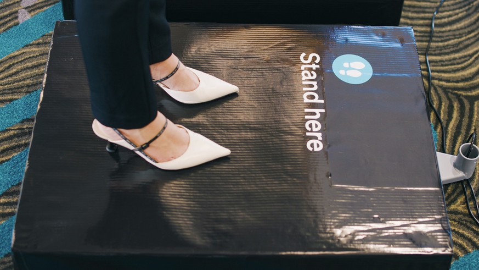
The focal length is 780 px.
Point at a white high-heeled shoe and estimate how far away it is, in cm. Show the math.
Location: (184, 161)
Edge pixels: (95, 133), (227, 154)
Size in the image = sqrt((227 - 95)^2 + (154 - 133)^2) = 134 px
Real size ≈ 25.5 cm
Depth = focal length * real size / size in the image = 780 * 25.5 / 134 = 148.4 cm
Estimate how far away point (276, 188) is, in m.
1.46
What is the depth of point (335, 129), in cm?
154.1
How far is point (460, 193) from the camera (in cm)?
164.3
